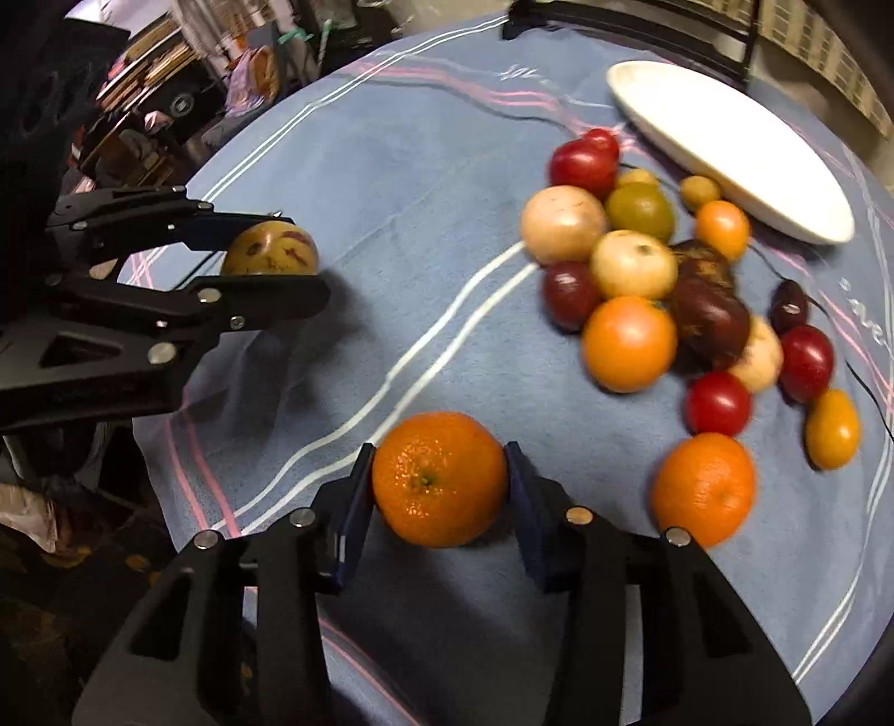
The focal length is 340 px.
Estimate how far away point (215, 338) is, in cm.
8.8
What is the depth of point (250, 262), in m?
0.112
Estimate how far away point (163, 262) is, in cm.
23.7
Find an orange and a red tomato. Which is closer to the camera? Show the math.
Orange: at (439, 467), depth ≈ 9.5 cm
Red tomato: at (579, 162), depth ≈ 15.0 cm
Compare the depths: 9.5 < 15.0
Closer to the camera: orange
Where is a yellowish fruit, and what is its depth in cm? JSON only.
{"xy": [628, 263], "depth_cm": 12.5}
